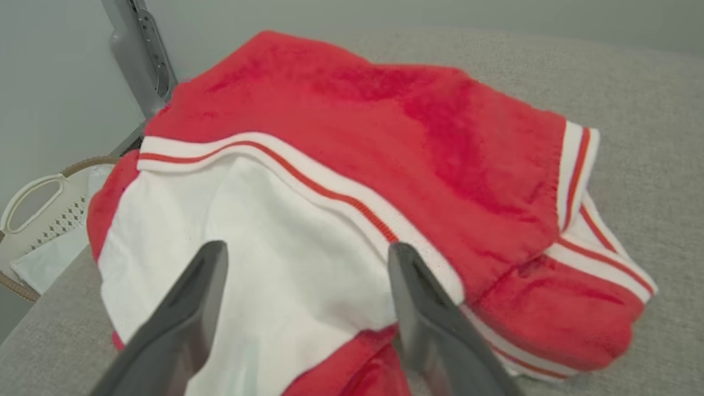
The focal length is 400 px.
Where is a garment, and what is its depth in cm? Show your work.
Pixel: (426, 157)
Endpoints: (106, 310), (589, 174)
Span in pixels = √((589 − 106)² + (310 − 174)²) = 502 px
Physical span ≈ 20.1 cm
Distance = focal length × physical span / span in pixels = 400 × 20.1 / 502 = 16.0 cm
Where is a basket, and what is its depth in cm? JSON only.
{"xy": [33, 213], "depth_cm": 58.8}
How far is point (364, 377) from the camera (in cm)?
13.5
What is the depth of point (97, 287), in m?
0.202
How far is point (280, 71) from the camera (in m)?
0.191
